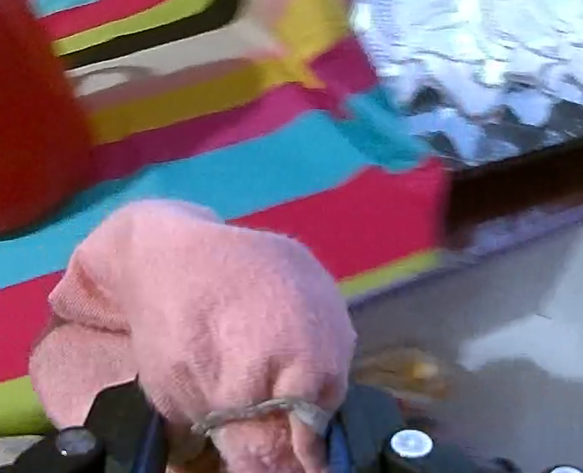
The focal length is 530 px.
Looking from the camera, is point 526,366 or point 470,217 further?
point 470,217

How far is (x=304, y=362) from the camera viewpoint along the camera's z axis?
0.084 m

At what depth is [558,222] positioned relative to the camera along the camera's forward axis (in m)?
0.275

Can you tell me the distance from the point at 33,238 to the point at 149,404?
10.47 inches

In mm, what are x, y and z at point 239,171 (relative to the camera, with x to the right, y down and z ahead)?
(-32, -41, 334)

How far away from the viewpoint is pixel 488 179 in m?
1.142

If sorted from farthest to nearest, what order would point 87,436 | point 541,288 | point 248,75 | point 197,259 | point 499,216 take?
1. point 499,216
2. point 248,75
3. point 541,288
4. point 197,259
5. point 87,436

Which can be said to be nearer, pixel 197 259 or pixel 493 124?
pixel 197 259

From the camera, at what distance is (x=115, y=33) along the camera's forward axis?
1.586 ft

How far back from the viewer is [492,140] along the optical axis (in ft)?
3.670

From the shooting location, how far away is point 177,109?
1.256 feet

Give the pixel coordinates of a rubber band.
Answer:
(257,413)

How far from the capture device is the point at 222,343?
0.290 feet

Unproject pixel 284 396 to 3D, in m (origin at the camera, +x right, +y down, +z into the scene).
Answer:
(-0.001, 0.026, 0.083)

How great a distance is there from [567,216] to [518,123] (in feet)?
3.205

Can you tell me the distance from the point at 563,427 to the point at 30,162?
1.247ft

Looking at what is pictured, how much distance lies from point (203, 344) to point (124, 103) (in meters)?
0.353

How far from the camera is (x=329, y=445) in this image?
0.278 ft
